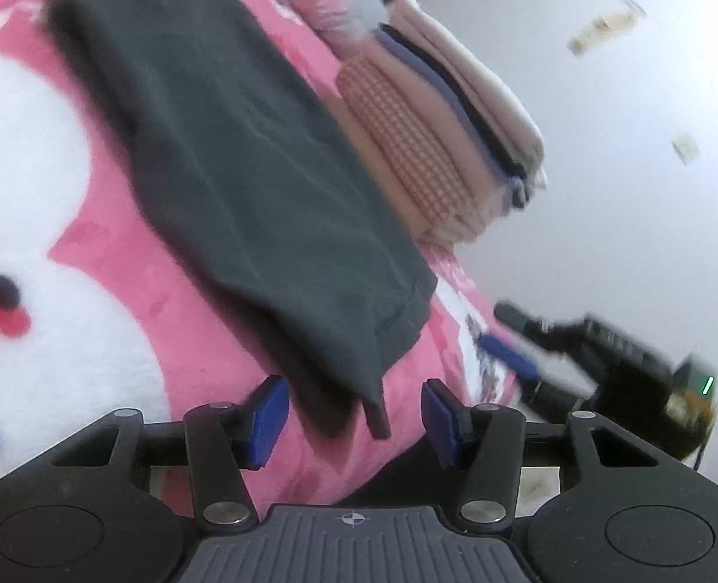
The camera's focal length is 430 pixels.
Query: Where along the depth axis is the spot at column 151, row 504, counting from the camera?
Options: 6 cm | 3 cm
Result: 6 cm
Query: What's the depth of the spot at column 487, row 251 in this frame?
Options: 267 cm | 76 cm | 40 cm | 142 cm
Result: 142 cm
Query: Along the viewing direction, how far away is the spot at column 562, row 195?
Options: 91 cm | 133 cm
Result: 133 cm
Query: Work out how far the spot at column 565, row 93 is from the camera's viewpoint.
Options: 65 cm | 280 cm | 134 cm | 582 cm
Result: 134 cm
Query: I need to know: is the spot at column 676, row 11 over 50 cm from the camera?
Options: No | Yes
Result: Yes
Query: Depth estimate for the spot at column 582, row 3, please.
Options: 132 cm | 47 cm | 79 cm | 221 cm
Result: 132 cm
